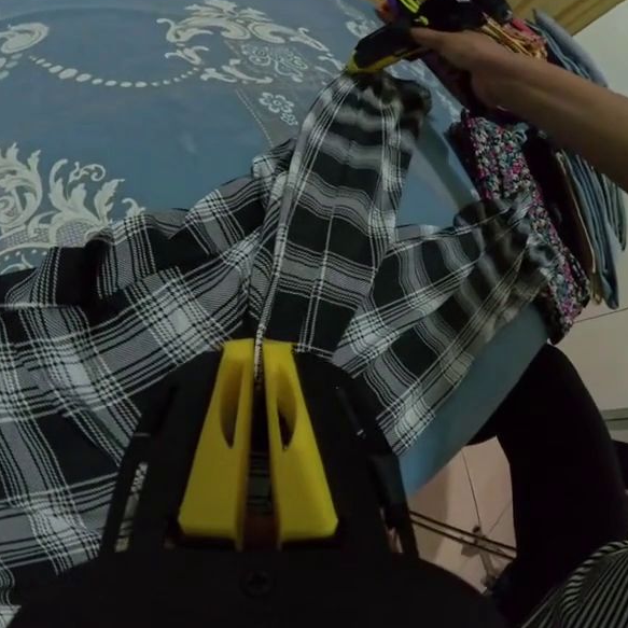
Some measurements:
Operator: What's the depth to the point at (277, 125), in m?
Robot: 0.324
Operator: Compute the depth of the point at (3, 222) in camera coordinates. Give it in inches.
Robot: 6.4
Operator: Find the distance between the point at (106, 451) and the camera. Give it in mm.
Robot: 153
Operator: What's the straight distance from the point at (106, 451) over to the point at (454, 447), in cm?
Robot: 34.8
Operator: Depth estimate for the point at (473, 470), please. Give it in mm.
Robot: 1360
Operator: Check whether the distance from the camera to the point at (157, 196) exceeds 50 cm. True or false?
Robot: false
